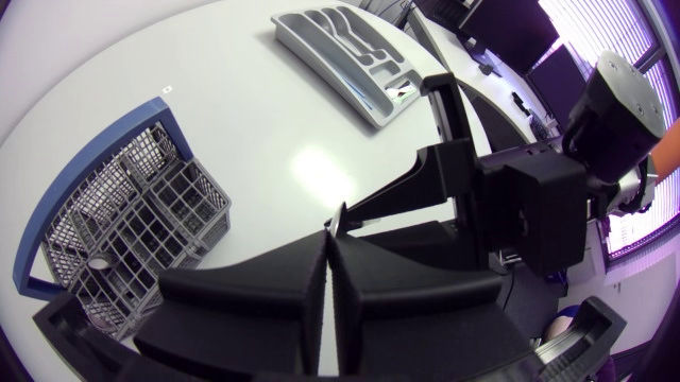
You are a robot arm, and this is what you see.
In this photo, does the surface at (496, 25) lie less than 180cm from the point the shot was taken from? Reply YES or NO.
Answer:
YES
Can you tell me which is farther away, the surface at (481, 87) or the surface at (350, 176)?
Answer:
The surface at (481, 87)
Quick one: depth of the surface at (284, 163)?
Answer:
38.3cm
What is the distance between the camera and the surface at (429, 353)?
Answer:
2.9cm
I'd like the distance from the camera to the surface at (216, 74).
Answer:
40.5cm
Let me know the depth of the surface at (202, 89).
Answer:
38.1cm
What's the spatial distance between the surface at (284, 163) and the surface at (481, 87)?
Answer:
98.4cm
